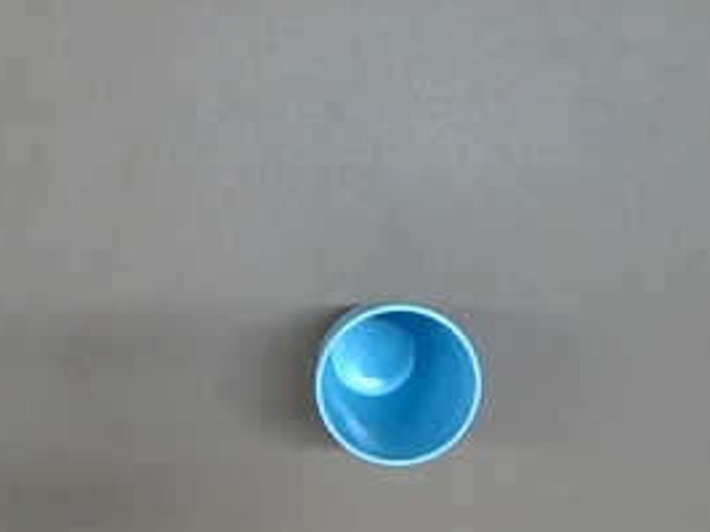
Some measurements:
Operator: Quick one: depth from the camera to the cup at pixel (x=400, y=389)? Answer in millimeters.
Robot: about 584 millimeters
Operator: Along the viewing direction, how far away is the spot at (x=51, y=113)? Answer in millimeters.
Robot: about 573 millimeters
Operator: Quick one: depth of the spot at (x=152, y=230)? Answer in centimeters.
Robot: about 58.3 centimeters
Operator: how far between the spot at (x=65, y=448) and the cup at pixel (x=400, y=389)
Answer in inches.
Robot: about 7.8 inches
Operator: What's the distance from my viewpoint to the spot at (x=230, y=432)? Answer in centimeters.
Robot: about 59.5 centimeters
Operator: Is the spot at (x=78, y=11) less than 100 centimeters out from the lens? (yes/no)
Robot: yes
